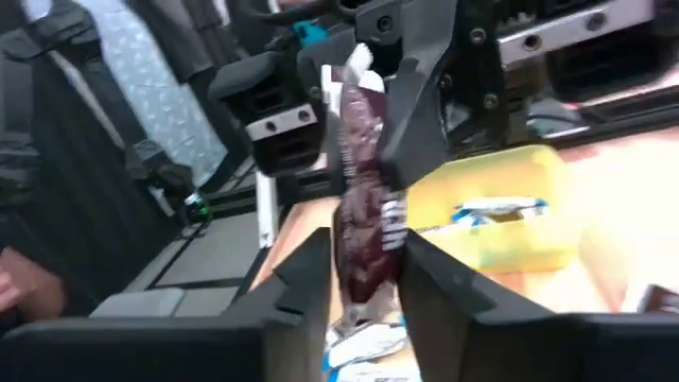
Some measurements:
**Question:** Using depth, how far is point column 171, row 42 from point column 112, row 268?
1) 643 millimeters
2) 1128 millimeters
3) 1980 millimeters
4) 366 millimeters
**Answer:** 3

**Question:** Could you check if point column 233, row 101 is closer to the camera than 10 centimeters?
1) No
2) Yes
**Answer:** 1

